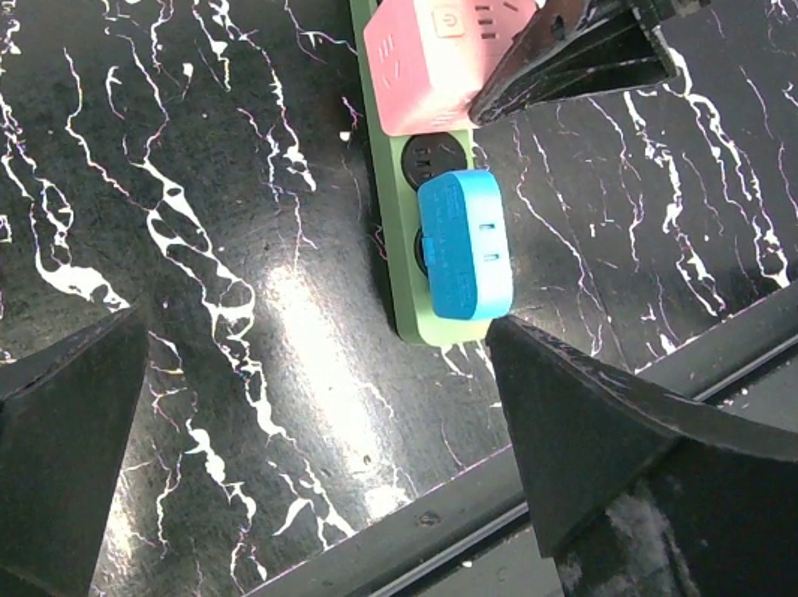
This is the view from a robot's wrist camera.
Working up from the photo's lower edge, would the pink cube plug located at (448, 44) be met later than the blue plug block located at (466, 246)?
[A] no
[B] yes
[B]
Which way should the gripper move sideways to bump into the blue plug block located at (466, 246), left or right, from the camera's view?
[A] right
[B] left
[A]
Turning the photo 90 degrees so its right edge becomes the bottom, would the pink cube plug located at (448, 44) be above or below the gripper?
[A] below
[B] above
[A]
